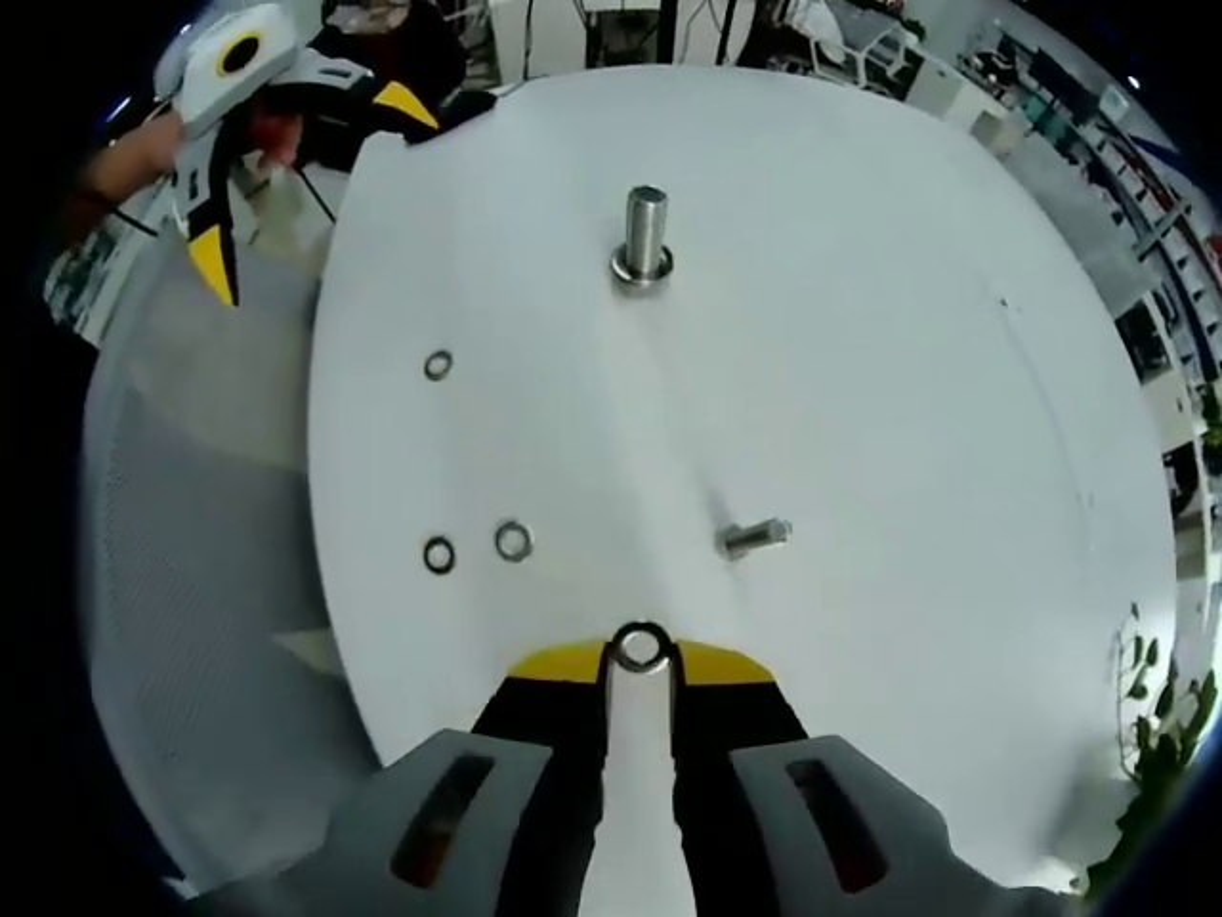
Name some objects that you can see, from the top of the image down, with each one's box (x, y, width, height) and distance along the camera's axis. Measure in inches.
silver metal bolt: [611, 185, 63, 103], 7.6 in
silver metal bolt: [718, 518, 74, 42], 6.7 in

